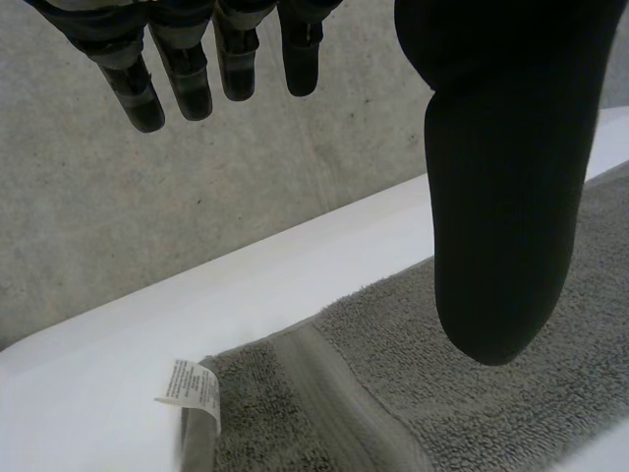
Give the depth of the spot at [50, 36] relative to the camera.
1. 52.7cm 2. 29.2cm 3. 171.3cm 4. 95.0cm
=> 1
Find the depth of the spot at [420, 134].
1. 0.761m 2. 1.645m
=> 1
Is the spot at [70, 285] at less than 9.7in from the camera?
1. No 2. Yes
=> 1
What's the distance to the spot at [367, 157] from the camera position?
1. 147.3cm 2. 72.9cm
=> 2
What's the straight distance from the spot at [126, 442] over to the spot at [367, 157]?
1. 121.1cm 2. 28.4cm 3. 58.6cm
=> 3
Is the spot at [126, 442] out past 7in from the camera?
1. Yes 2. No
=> 1
